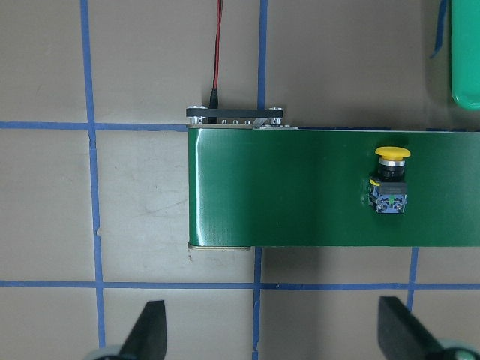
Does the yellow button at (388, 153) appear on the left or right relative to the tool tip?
right
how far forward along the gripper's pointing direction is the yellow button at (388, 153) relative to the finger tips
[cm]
26.9
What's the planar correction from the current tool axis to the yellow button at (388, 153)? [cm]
right 16.2, up 6.1
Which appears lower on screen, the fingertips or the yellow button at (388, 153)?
the fingertips
